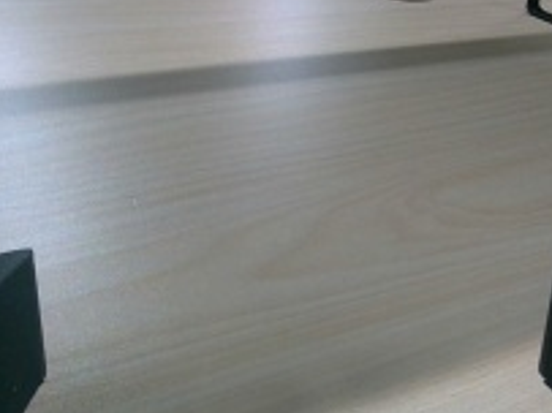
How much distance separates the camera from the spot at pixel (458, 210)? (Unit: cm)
29.4
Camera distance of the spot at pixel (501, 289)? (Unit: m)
0.246
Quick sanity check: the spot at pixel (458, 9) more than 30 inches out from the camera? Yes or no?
No.
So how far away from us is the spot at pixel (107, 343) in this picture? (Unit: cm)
20.0
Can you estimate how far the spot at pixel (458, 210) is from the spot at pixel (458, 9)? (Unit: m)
0.381
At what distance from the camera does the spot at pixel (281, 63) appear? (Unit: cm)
43.6
